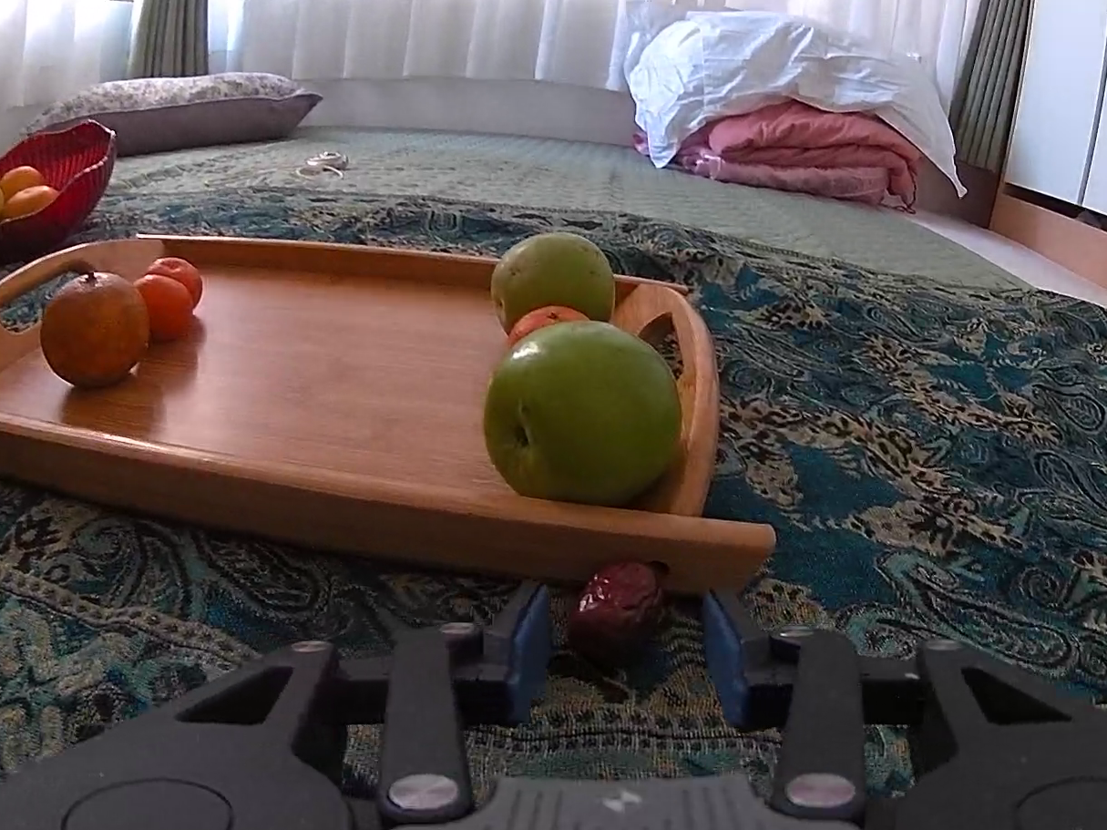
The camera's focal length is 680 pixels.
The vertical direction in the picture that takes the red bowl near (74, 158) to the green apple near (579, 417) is down.
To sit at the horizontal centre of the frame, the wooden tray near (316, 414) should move right.
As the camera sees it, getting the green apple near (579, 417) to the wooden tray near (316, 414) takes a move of 10.6 centimeters left, 0.3 centimeters up and 5.8 centimeters forward.
